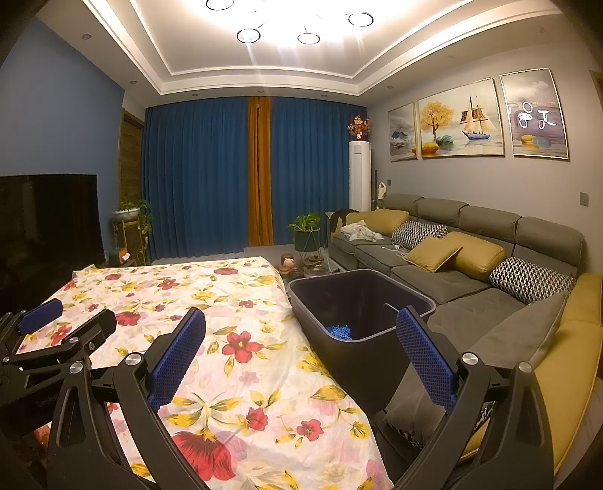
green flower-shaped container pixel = No green flower-shaped container in this image
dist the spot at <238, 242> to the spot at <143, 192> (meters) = 1.7
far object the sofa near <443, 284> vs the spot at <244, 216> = spot at <244, 216>
